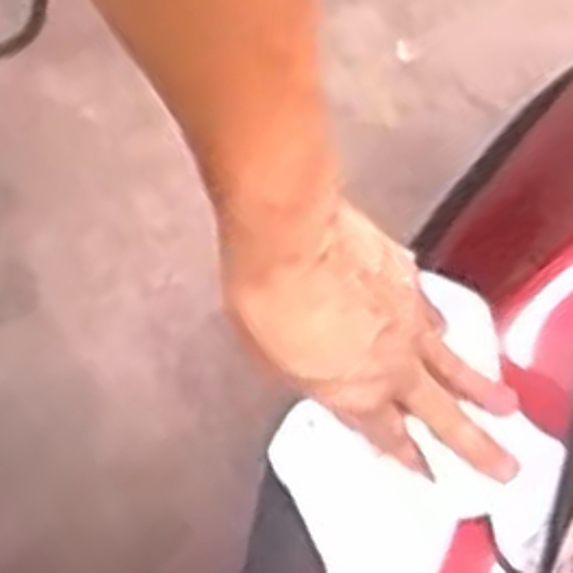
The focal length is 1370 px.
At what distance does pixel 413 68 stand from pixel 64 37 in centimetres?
37.6

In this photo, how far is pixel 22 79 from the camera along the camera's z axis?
1.43m

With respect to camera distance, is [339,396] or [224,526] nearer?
[339,396]

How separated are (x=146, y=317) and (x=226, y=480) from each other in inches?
7.23

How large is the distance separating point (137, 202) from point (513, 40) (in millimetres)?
440

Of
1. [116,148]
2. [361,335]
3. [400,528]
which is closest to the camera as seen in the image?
[361,335]

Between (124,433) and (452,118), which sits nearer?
(124,433)

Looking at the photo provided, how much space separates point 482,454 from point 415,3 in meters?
0.89

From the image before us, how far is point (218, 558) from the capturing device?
1235mm

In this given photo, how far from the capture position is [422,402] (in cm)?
65.5

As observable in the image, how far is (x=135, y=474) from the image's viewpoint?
1268mm

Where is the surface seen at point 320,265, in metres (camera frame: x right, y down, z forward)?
(0.014, -0.009, 0.597)

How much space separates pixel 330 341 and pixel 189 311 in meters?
0.76

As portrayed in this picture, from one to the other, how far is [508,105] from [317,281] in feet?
2.95

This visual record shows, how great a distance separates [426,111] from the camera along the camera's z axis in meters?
1.46

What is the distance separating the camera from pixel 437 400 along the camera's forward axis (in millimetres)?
660

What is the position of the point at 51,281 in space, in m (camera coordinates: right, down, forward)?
(-0.233, -0.005, 1.353)

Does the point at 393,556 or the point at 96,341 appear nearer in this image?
the point at 393,556

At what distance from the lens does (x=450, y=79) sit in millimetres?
1458

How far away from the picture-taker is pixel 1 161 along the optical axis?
1401mm

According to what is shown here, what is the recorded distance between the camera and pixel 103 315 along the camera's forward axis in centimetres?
134.4

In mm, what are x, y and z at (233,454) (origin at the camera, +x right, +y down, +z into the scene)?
(-50, 155, 1287)

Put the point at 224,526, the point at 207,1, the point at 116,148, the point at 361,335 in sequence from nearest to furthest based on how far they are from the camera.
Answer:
1. the point at 207,1
2. the point at 361,335
3. the point at 224,526
4. the point at 116,148
